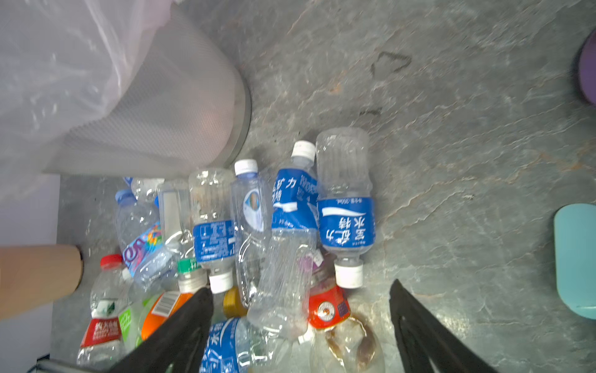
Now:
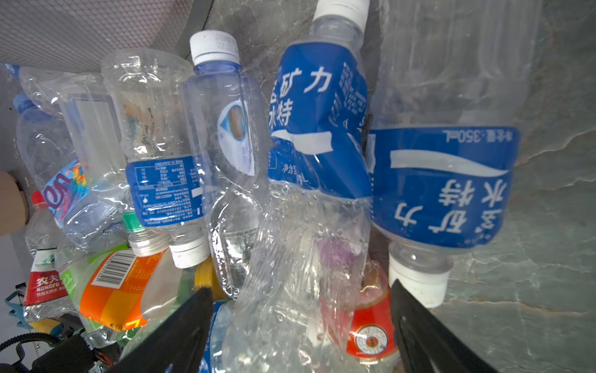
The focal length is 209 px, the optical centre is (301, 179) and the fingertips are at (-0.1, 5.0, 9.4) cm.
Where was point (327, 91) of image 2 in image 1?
[294, 187]
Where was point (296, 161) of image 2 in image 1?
[284, 216]
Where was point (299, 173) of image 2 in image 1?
[285, 222]
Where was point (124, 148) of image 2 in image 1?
[193, 217]
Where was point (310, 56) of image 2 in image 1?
[289, 173]
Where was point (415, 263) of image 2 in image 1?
[346, 264]
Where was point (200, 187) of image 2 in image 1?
[233, 237]
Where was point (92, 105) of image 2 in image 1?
[178, 195]
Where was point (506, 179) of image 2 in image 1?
[364, 216]
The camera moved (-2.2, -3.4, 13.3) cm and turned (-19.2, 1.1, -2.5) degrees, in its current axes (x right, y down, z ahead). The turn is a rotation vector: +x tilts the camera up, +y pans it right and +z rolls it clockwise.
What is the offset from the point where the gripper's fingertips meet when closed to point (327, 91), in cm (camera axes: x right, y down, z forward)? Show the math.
In image 1: (294, 187)
Lens distortion: small
With the camera's turn undone = (294, 187) rotated by (19.2, -1.1, 2.5) degrees = (291, 115)
Shift in x = 291 - 327 = -36 px
Pixels from centre = 291 - 301 = -10 px
Depth = (focal length × move right - pixels from centre × move ahead) / shift = (209 × (-2.2) - (-10) × 13.3) / (-36) = (-459.8 - (-133)) / (-36) = -326.8 / (-36) = 9.1 cm
Right of the camera ≈ 1.1 cm
Down from the camera ≈ -3.6 cm
Offset = (right, down, depth) - fingertips = (1.1, -3.6, 9.1) - (-0.1, 5.0, 9.4) = (1.2, -8.6, -0.3) cm
Between the fingers? no
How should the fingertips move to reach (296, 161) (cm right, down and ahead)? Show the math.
In image 1: (284, 216)
Lens distortion: small, but non-square pixels can throw off triangulation
Estimated depth ≈ 10.6 cm
Right of the camera = (x - centre x) × depth / focal length = (296 - 301) × 10.6 / 209 = -0.3 cm
Down from the camera = (y - centre y) × depth / focal length = (161 - 179) × 10.6 / 209 = -0.9 cm
Offset = (right, down, depth) - fingertips = (-0.3, -0.9, 10.6) - (-0.1, 5.0, 9.4) = (-0.2, -5.9, 1.2) cm
Between the fingers? no
